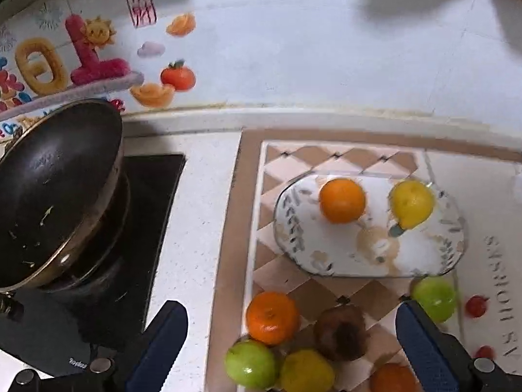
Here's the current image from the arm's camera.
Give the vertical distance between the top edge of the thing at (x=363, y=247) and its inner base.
About 1.9 cm
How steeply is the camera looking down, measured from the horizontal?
About 55°
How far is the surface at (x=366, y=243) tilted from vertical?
About 89°
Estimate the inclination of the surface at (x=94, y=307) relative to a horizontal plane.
About 1°
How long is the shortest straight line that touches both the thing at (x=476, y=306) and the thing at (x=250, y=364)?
About 25.9 cm
